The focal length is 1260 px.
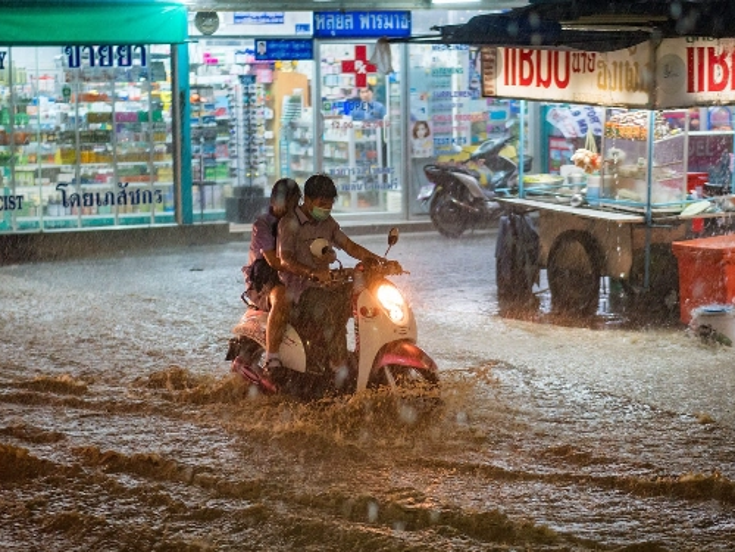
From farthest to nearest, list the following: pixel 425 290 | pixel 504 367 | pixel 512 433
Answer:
pixel 425 290
pixel 504 367
pixel 512 433

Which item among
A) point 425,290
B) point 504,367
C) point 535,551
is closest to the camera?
point 535,551

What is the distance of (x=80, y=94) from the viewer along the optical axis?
1669cm

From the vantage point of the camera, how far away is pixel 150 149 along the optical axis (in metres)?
17.1

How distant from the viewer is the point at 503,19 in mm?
12336

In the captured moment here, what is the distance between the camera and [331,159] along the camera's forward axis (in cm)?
1854

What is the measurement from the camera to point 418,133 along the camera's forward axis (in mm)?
18711

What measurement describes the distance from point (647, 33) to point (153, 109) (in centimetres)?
813

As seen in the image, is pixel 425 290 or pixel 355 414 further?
pixel 425 290

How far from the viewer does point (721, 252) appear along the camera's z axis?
10.9 meters

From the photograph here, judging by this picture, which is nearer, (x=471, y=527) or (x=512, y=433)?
(x=471, y=527)

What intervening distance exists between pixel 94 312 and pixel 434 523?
6.66m

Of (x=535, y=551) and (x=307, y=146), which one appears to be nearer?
(x=535, y=551)

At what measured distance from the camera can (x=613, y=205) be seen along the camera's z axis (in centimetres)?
1224

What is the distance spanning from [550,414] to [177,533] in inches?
121

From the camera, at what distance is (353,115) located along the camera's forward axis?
60.5ft

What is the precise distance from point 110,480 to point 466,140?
12.6 metres

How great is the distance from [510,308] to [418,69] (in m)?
6.94

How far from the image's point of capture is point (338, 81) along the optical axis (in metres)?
18.3

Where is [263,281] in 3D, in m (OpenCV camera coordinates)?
(-0.70, 0.04, 8.59)

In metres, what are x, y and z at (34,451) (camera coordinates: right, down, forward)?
(-2.05, 1.08, 7.81)

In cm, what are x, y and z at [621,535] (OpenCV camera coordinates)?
(126, 128, 625)

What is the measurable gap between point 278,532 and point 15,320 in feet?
20.8
